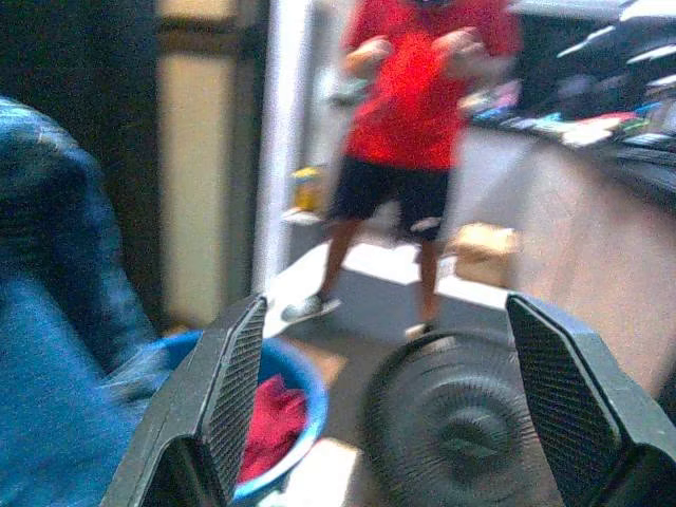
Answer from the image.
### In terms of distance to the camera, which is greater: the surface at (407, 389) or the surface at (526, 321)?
the surface at (407, 389)

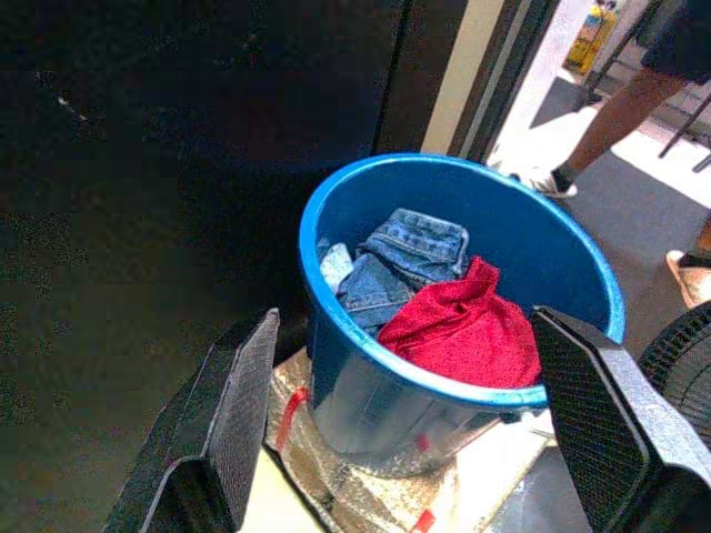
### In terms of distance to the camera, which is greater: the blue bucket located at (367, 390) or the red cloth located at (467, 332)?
the red cloth

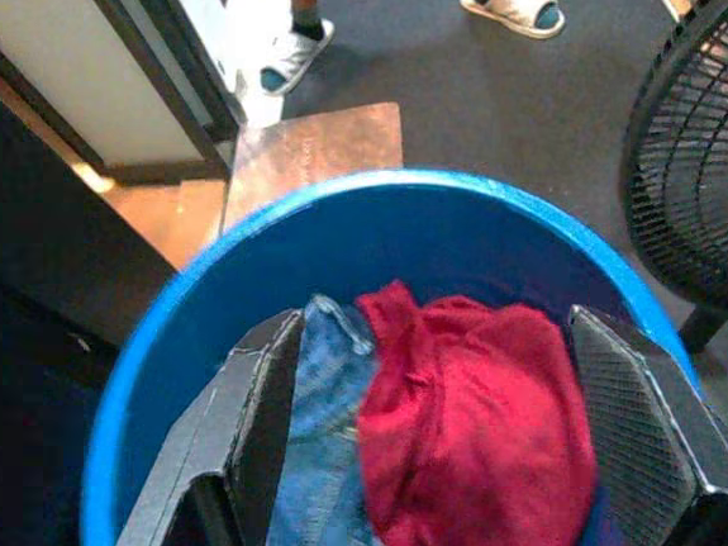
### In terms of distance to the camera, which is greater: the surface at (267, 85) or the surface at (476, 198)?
the surface at (267, 85)

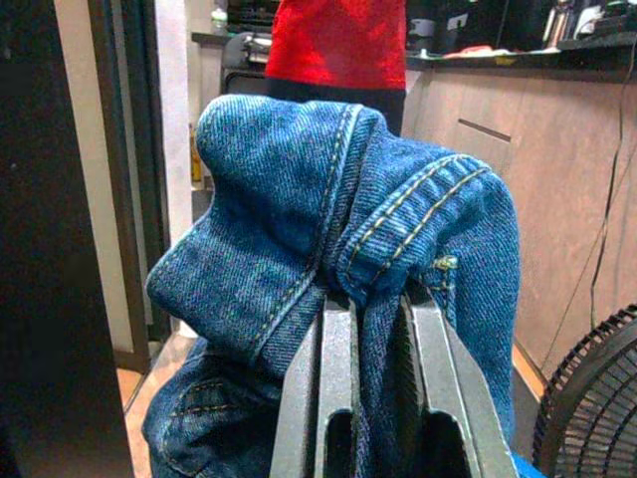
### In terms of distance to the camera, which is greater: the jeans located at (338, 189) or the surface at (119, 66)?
the surface at (119, 66)

